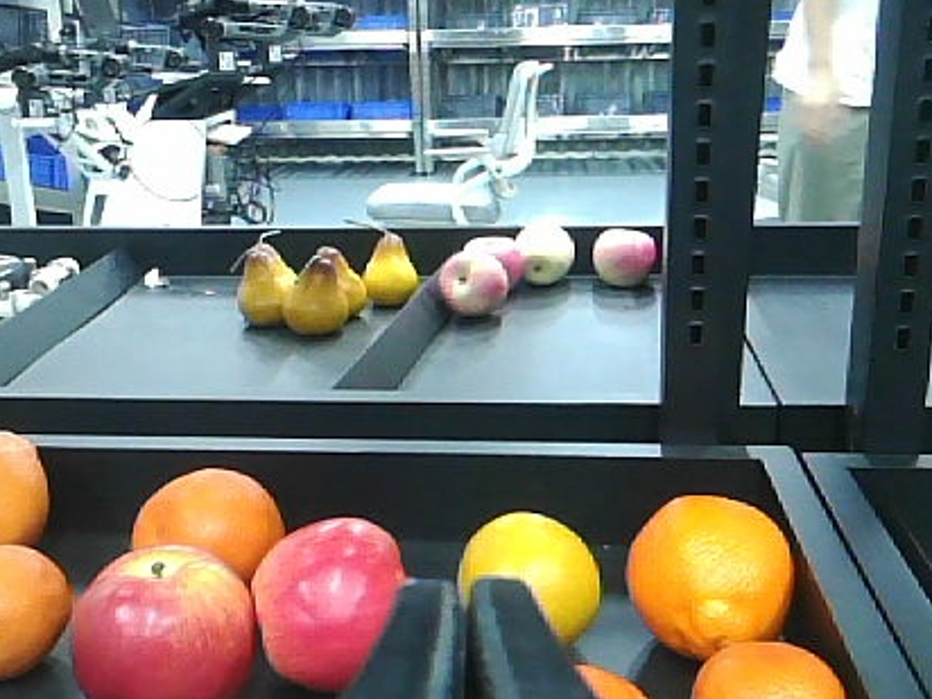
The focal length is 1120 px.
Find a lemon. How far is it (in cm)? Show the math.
Location: (532, 548)
Edge pixels: (468, 540), (600, 599)
Size in the image = sqrt((600 - 468)^2 + (599 - 540)^2) = 145 px
Real size: about 8.2 cm
Distance = focal length * real size / size in the image = 1120 * 8.2 / 145 = 63.3 cm
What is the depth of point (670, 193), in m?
0.756
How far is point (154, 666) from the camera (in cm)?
55.6
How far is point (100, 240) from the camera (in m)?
1.563
